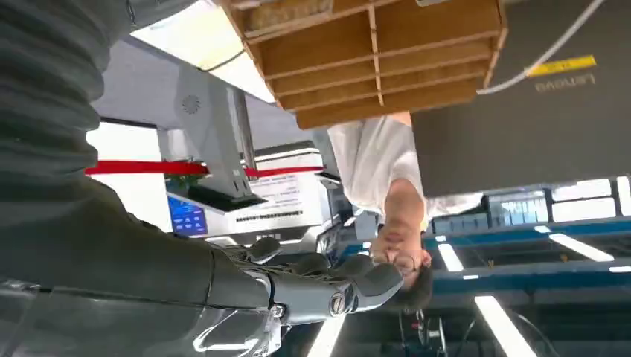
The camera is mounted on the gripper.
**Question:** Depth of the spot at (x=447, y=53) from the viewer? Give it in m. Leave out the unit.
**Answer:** 0.29

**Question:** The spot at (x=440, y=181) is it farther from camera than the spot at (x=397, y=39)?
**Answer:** yep

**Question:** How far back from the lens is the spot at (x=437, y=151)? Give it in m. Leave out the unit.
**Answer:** 0.39

